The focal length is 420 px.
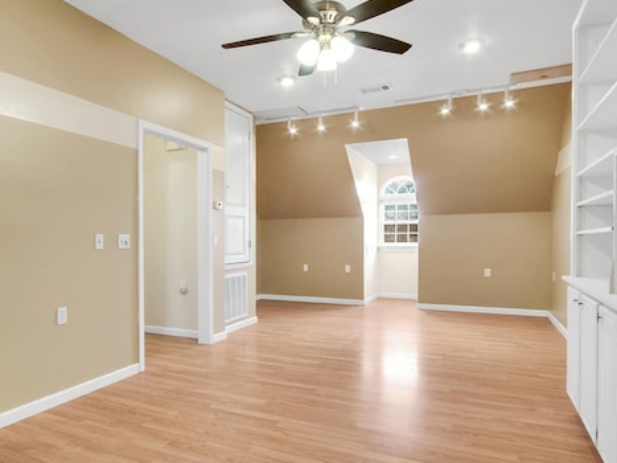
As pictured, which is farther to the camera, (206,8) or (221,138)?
(221,138)

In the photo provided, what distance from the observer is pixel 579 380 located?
260 centimetres

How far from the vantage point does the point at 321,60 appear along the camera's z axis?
2826 mm

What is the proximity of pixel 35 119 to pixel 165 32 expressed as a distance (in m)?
1.29

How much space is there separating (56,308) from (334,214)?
17.6 feet

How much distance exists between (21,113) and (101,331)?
166 centimetres

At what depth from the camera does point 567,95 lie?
5.15m

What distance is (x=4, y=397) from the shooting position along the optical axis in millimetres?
2422

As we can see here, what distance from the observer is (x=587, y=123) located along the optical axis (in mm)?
2937

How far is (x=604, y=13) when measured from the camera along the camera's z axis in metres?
2.84

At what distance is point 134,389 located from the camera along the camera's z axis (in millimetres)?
3108

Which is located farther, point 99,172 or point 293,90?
point 293,90

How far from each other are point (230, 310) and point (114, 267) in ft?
7.03

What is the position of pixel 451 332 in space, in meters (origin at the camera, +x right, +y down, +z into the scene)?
(1.74, 1.25, 5.34)

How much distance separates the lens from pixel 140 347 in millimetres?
3519

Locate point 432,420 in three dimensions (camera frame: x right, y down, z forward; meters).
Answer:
(0.78, 1.20, 2.74)

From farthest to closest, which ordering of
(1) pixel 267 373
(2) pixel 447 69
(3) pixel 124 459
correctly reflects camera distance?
(2) pixel 447 69 > (1) pixel 267 373 > (3) pixel 124 459

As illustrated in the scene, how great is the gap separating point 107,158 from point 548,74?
4326 mm

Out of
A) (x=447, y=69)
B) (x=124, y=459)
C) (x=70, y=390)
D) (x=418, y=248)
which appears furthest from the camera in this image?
(x=418, y=248)

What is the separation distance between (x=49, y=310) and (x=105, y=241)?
66 centimetres

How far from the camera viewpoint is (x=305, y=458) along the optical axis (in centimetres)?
219

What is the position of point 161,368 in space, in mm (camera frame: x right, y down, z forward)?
(-1319, 1226, 3629)
